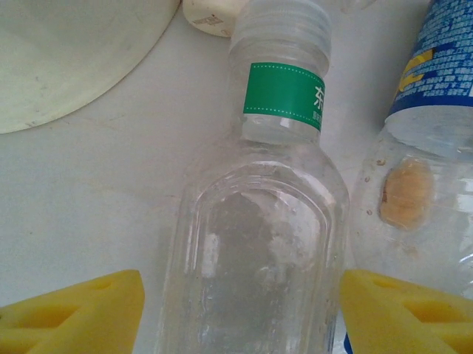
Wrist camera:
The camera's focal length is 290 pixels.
Query: Supposing the image were spun a quarter turn twice, would the blue-label bottle seen at x=436, y=66 lie to the left or right of the white cap seen at x=214, y=14?
Result: left
Query: In a horizontally flipped copy of this image, which side of the white cap seen at x=214, y=14 would the blue-label bottle seen at x=436, y=66 be on, right or left?
Result: left
